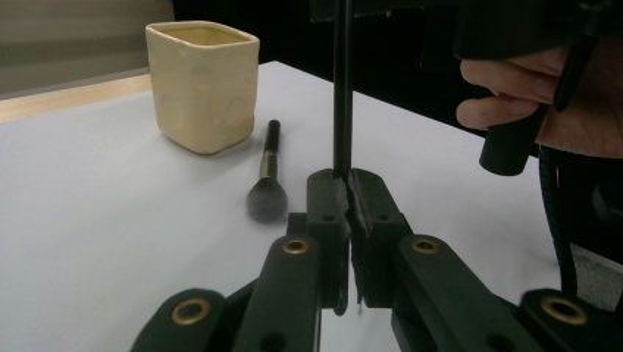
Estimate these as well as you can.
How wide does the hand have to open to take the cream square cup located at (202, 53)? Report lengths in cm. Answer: 9.4
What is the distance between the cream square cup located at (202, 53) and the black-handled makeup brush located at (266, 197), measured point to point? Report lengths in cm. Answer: 12.7
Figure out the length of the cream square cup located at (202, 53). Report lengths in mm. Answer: 135
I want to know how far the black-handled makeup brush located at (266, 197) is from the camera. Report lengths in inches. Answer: 9.7
